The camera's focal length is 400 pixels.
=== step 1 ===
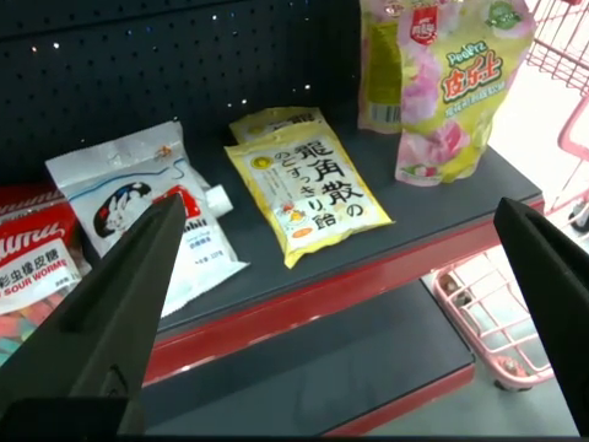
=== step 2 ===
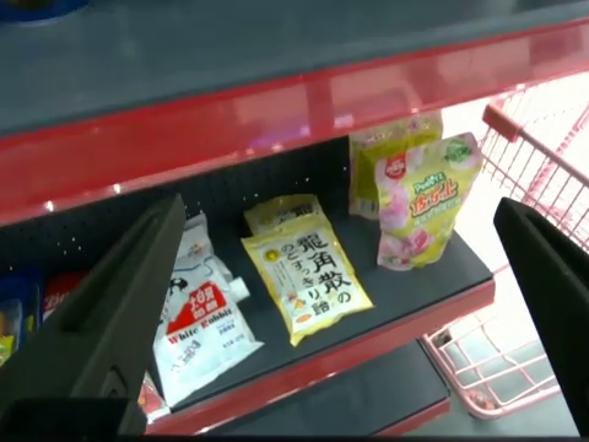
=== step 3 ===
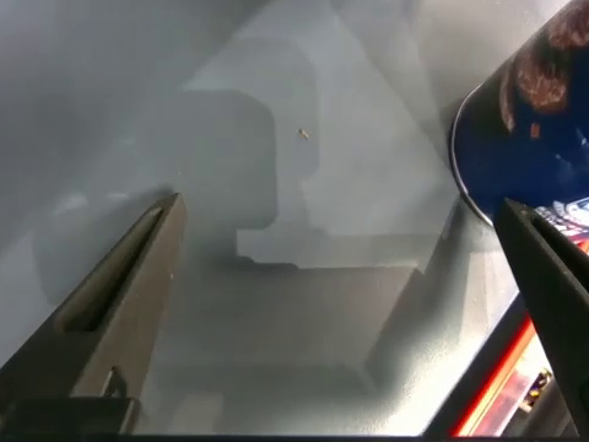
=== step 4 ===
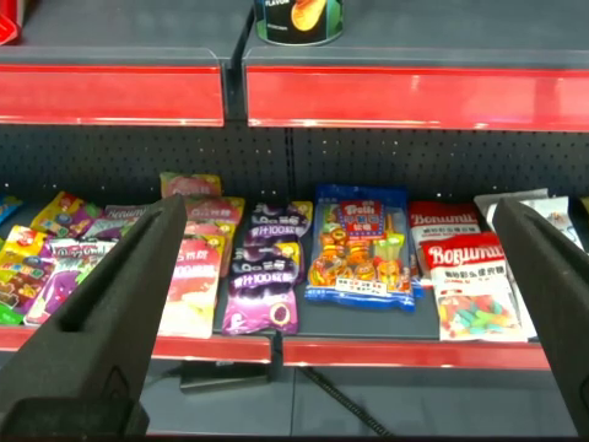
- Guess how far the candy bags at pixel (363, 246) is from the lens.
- ~0.636 metres.
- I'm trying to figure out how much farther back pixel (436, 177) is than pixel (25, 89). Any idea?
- ~0.412 metres.
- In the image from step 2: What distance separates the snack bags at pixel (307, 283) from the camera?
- ~0.592 metres.
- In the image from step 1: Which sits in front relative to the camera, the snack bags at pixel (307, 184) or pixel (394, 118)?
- The snack bags at pixel (307, 184).
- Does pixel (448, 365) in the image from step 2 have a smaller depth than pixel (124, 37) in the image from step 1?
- No.
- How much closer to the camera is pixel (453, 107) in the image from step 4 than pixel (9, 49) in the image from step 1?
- 0.164 metres.
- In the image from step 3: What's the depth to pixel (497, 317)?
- ~0.130 metres.
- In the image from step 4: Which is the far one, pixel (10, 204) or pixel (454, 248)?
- Pixel (10, 204).
